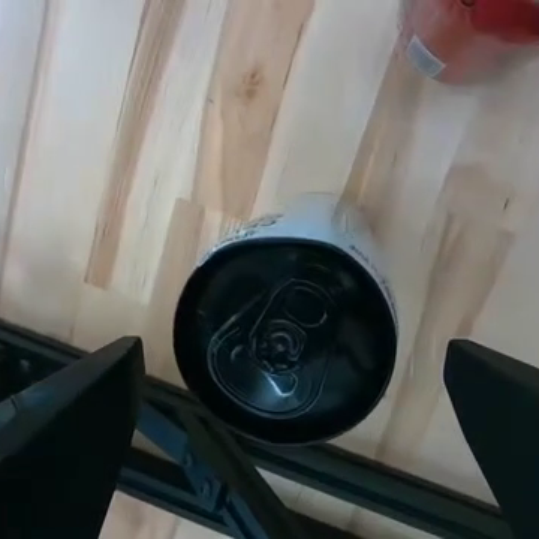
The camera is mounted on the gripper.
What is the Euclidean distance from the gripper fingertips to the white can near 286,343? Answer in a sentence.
The Euclidean distance from the gripper fingertips to the white can near 286,343 is 0.9 centimeters.
